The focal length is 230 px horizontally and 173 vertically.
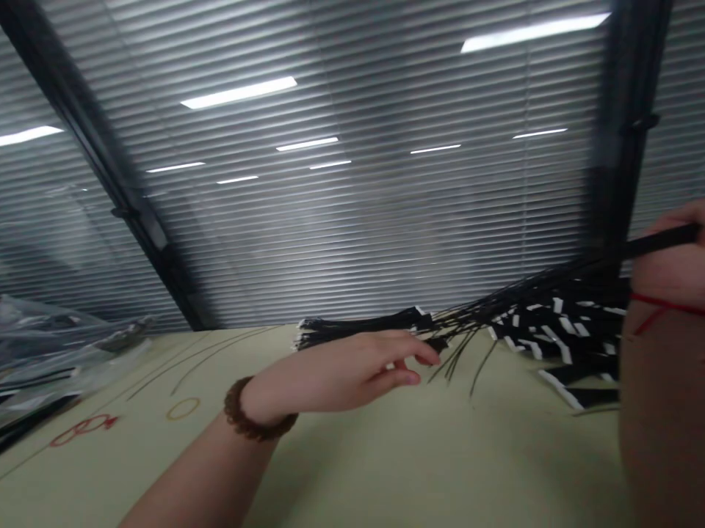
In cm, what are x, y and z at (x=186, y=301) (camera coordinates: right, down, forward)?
(-46.5, 14.3, 69.0)

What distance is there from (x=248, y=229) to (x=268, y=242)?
0.06 m

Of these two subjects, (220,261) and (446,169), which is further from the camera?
(220,261)

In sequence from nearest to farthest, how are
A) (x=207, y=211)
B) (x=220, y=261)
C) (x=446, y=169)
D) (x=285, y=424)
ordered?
(x=285, y=424) < (x=446, y=169) < (x=207, y=211) < (x=220, y=261)

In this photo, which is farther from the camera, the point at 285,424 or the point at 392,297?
the point at 392,297

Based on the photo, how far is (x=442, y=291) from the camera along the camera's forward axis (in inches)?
22.57

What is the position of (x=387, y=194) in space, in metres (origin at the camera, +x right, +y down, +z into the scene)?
(0.078, -0.207, 0.515)

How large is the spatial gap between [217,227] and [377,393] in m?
0.62

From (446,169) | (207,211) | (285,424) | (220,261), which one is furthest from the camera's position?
(220,261)

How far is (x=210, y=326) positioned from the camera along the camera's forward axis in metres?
0.73

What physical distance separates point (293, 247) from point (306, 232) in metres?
0.06

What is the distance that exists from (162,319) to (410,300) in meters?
0.72

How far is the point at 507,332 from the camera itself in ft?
1.37

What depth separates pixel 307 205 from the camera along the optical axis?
0.56 metres

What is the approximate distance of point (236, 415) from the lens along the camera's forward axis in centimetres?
15.7

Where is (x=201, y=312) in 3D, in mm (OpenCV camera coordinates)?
(-441, 192, 715)

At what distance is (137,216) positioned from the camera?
590 mm

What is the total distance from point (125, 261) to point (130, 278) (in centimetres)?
7.9

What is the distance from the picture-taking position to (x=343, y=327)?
1.914ft

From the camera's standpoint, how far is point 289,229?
0.58 metres

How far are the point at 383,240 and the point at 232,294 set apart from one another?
486 mm

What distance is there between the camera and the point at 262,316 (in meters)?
0.72

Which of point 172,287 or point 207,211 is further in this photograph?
point 172,287
